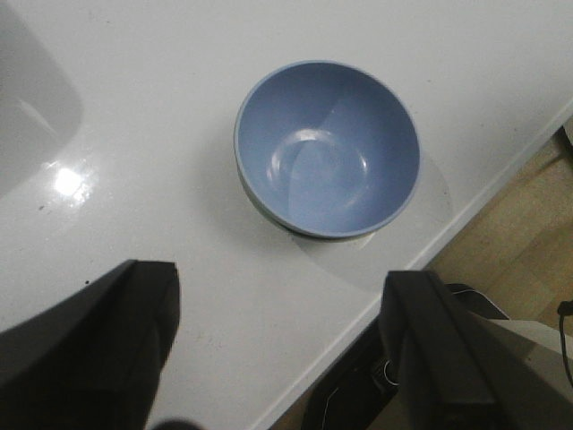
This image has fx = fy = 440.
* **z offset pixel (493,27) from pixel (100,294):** 32.8 centimetres
